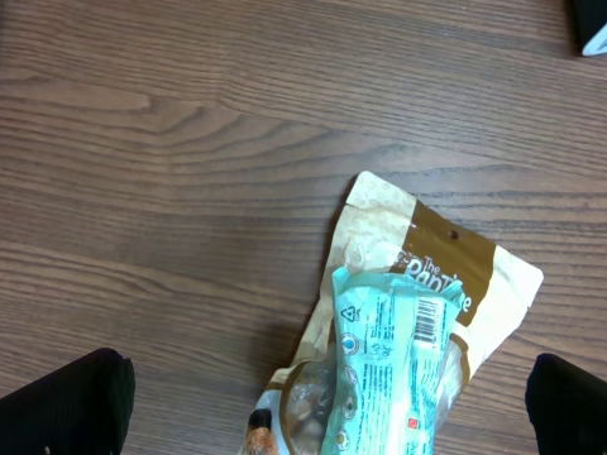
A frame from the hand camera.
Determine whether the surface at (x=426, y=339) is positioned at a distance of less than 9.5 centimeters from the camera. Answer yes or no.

no

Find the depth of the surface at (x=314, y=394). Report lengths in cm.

around 26.0 centimeters

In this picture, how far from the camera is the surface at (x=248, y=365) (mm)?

around 300 millimeters

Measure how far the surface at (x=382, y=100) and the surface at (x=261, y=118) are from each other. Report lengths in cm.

around 8.9 centimeters

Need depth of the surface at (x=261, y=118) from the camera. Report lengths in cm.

around 29.8 centimeters

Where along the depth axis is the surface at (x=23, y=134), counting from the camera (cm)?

around 30.7 centimeters

